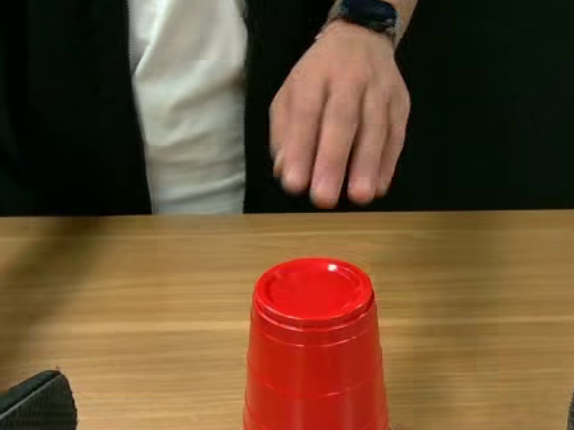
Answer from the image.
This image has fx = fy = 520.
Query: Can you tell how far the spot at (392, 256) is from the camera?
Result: roughly 0.54 m
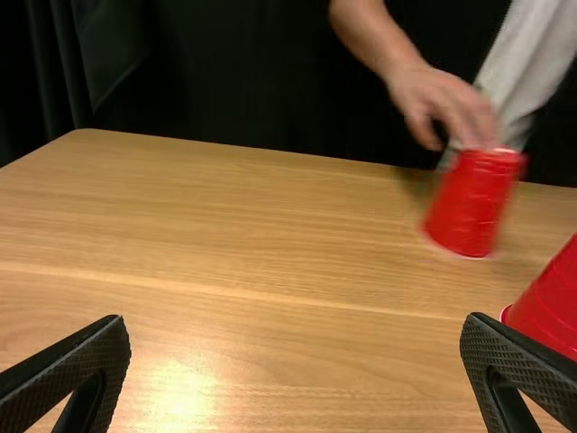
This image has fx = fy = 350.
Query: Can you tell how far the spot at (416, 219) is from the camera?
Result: roughly 0.46 m
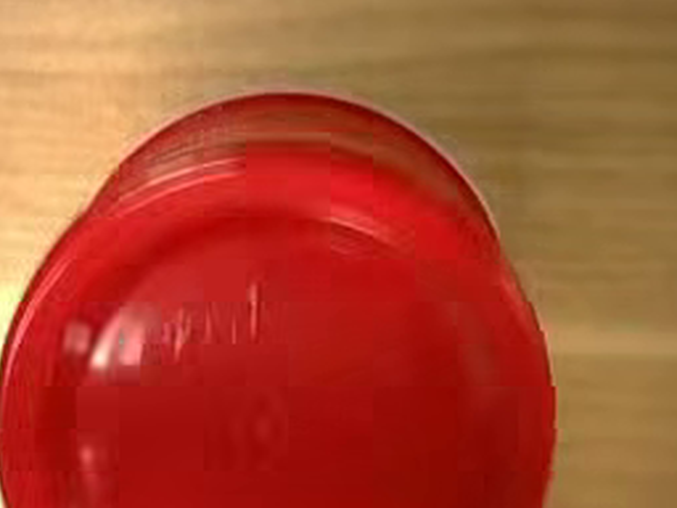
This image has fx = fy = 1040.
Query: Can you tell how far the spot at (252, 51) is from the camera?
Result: roughly 0.22 m
